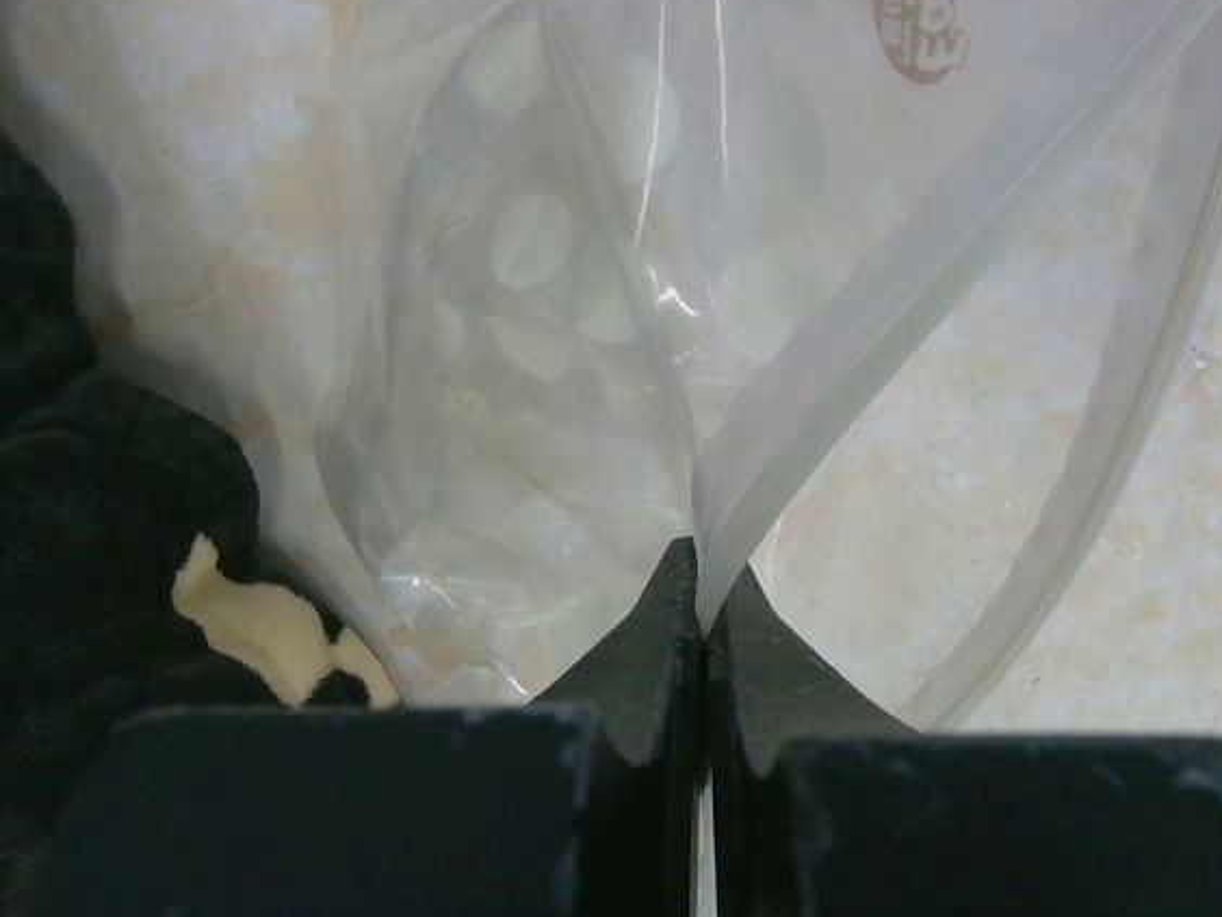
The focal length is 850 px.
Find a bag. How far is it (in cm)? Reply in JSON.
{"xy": [672, 185], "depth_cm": 31.9}
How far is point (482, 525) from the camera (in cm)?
33.8
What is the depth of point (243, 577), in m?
0.301
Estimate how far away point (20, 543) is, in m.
0.225
